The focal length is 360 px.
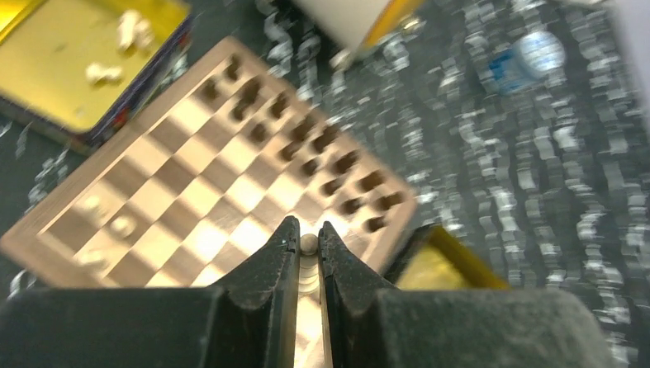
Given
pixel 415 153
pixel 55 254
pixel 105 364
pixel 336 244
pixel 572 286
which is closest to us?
pixel 105 364

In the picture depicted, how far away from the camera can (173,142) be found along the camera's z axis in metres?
0.341

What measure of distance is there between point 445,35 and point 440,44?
22 millimetres

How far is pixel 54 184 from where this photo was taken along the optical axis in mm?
319

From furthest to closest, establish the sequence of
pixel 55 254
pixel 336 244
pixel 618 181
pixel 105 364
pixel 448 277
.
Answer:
pixel 618 181 > pixel 448 277 > pixel 55 254 > pixel 336 244 > pixel 105 364

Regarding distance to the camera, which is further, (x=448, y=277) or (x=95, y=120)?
(x=448, y=277)

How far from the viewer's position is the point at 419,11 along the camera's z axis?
1.797ft

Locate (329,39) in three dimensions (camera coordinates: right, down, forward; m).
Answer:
(0.005, -0.192, 0.473)

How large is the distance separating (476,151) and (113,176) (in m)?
0.453

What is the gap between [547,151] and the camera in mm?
563

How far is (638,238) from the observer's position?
0.584 m

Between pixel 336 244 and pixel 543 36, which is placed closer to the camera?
pixel 336 244

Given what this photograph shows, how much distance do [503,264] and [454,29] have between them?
36.1 centimetres

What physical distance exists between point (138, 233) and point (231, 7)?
0.965 feet

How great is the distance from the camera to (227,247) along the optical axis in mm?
334

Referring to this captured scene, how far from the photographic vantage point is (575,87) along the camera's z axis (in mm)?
632

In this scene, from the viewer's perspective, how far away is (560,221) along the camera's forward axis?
533 mm

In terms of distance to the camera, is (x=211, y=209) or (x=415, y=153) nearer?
(x=211, y=209)

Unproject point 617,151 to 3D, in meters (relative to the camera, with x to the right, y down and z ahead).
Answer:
(0.504, -0.056, 0.625)

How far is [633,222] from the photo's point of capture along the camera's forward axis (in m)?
0.590

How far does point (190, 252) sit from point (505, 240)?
401 mm

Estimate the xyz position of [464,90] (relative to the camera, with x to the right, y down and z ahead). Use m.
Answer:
(0.207, -0.139, 0.535)

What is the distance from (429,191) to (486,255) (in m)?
0.113
